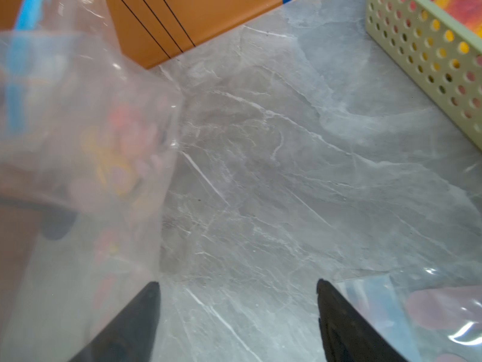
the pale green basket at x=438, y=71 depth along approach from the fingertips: 14.3 centimetres
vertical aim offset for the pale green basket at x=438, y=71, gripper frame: up by 8.6 centimetres
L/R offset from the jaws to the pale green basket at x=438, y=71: right by 18.0 centimetres
